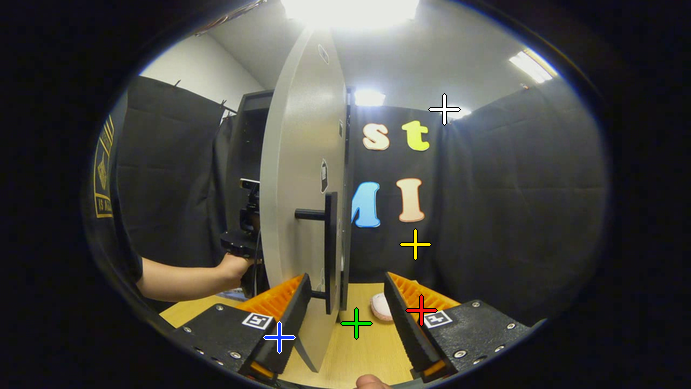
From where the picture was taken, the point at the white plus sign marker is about 93.6 centimetres away.
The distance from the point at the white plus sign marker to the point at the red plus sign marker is 143.7 centimetres.
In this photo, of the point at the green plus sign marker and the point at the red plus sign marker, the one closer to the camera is the point at the red plus sign marker.
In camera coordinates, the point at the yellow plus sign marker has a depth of 100.9 centimetres.
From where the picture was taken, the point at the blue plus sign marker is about 6.3 centimetres away.
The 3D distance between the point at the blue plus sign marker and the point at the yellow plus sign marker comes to 107.8 centimetres.
